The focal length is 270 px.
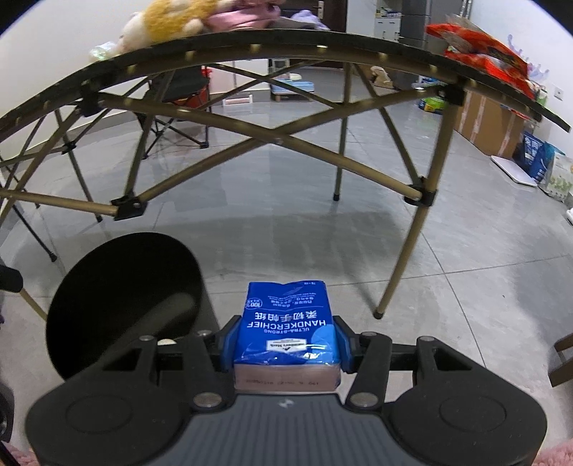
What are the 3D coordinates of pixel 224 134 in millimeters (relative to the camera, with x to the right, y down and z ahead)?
(-319, -624, 1209)

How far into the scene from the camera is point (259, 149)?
3.542 ft

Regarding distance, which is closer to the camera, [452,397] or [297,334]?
[452,397]

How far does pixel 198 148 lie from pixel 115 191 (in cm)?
42.9

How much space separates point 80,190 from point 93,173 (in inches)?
6.31

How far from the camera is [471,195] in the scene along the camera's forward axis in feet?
3.02

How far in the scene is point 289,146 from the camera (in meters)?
0.26

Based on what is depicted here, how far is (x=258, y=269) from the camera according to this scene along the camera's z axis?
24.95 inches

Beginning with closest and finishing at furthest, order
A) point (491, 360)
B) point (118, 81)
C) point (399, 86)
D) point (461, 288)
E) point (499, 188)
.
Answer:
point (118, 81), point (491, 360), point (461, 288), point (499, 188), point (399, 86)

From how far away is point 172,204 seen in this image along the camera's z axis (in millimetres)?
812

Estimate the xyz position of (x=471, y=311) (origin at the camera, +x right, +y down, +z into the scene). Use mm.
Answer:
(465, 132, 549)

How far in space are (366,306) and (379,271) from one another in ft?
0.37

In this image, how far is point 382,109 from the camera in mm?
391

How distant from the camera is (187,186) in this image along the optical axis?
884 millimetres

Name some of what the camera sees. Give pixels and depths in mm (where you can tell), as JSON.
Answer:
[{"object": "blue tissue pack", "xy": [286, 323], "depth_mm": 125}, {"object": "black bin", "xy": [121, 304], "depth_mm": 361}, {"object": "folding bench", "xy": [286, 47], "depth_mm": 179}, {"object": "plush toy", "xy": [168, 21]}, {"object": "red snack bag", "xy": [480, 47]}]

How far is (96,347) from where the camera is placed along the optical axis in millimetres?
306

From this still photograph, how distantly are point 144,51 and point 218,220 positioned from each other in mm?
637
